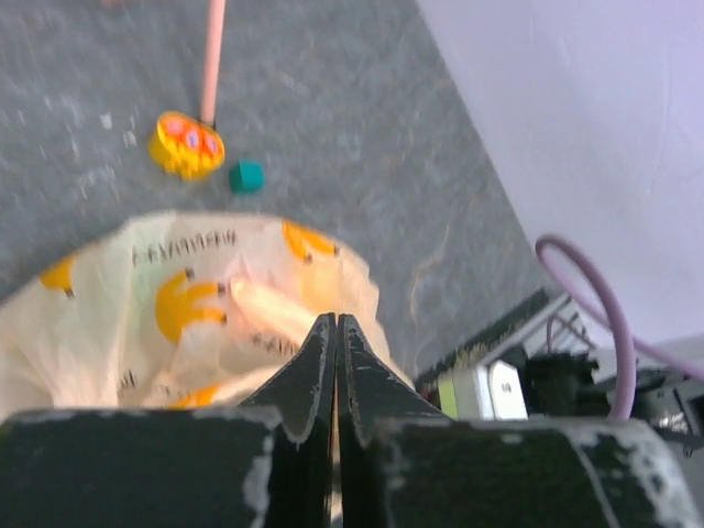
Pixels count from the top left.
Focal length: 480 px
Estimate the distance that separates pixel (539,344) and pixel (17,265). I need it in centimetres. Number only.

65

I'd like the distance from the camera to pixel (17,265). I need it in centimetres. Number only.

34

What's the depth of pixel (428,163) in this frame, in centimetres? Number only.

68

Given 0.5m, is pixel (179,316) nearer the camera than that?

yes

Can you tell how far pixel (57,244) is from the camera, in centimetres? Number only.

36

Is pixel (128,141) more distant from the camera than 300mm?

yes

